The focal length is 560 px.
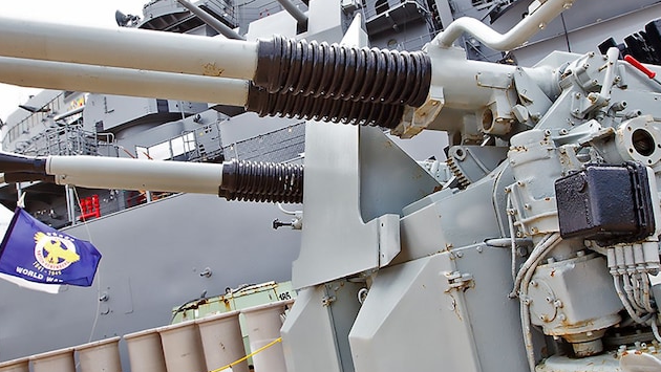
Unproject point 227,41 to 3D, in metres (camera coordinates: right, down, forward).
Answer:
(-0.42, -0.59, 2.31)

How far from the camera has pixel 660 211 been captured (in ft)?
5.84

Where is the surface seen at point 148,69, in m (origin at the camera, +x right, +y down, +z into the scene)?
(-0.72, -0.46, 2.23)

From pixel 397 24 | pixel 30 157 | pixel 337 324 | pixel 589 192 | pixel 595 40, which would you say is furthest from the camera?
pixel 397 24

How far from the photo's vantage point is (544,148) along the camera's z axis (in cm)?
200

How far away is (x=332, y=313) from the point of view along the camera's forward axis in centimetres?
329

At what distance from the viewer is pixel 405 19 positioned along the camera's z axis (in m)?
11.6

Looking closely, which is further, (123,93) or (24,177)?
(24,177)

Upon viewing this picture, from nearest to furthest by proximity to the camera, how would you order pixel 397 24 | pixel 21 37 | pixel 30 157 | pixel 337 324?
1. pixel 21 37
2. pixel 337 324
3. pixel 30 157
4. pixel 397 24

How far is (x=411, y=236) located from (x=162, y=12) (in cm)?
1470

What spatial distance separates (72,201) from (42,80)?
36.0ft

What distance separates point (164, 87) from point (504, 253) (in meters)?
1.76

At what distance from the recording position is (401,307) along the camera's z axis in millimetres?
2266

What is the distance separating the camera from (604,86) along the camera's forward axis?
7.41 feet

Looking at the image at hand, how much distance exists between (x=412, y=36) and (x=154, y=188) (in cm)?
898

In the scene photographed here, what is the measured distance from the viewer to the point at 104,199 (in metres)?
13.5

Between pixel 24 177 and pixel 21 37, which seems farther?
pixel 24 177

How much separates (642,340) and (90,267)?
659 cm

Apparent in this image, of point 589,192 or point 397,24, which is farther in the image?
point 397,24

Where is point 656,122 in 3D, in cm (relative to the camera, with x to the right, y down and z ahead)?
(135, -27, 231)

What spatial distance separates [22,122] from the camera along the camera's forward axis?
68.6 ft

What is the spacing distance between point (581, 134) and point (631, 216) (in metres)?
0.48

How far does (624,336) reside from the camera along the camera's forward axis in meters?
1.99
